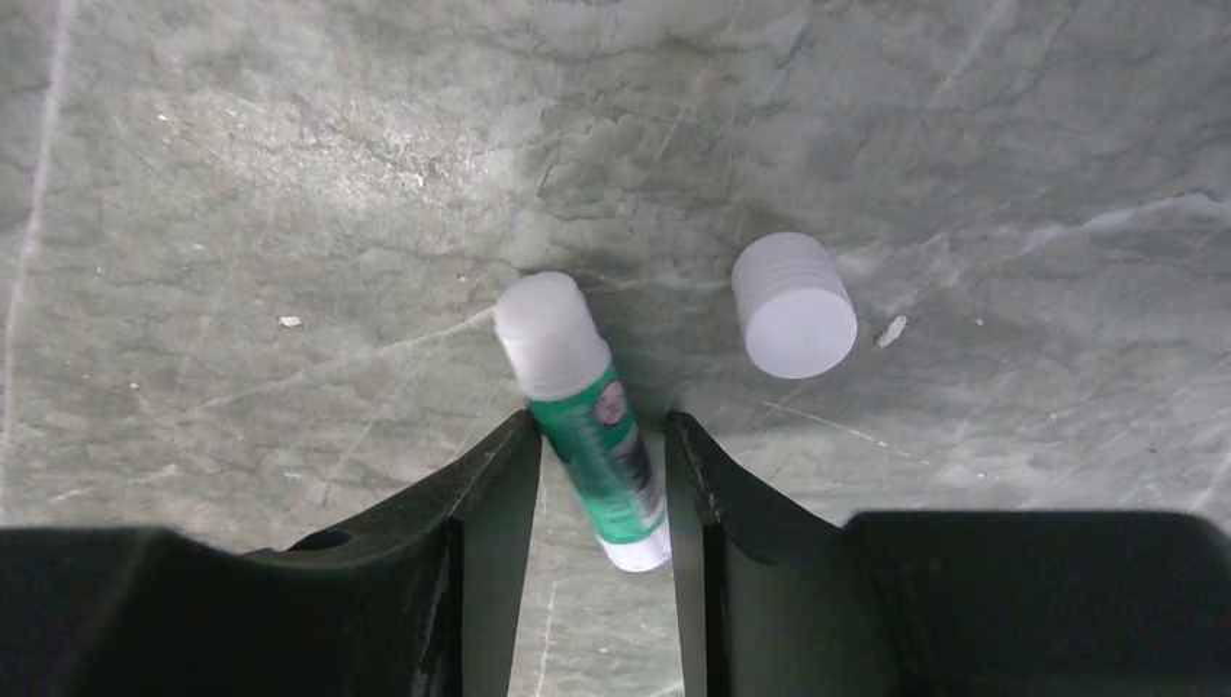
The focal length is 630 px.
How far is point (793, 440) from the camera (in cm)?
15.5
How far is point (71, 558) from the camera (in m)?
0.033
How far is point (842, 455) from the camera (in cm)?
15.7
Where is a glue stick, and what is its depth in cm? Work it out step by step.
Position in the image: (558, 349)
Edges: (549, 441), (628, 405)
Apparent size = √((628 − 549)² + (441 − 405)²) = 87 px
Actual size ≈ 1.8 cm
Distance = focal length × actual size / apparent size = 630 × 1.8 / 87 = 13.0 cm
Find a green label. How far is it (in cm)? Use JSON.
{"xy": [587, 421], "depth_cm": 12.8}
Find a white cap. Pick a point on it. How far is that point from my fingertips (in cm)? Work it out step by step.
Where the fingertips would meet: at (602, 425), depth ≈ 14.9 cm
White cap: at (793, 301), depth ≈ 10.6 cm
Ahead = object depth − fingertip depth = 10.6 − 14.9 = -4.3 cm
Right of the fingertips ≈ 3.4 cm
Down from the fingertips ≈ -2.6 cm
Straight-line distance = √(ahead² + right² + down²) = √((-4.3)² + 3.4² + (-2.6)²) = 6.1 cm
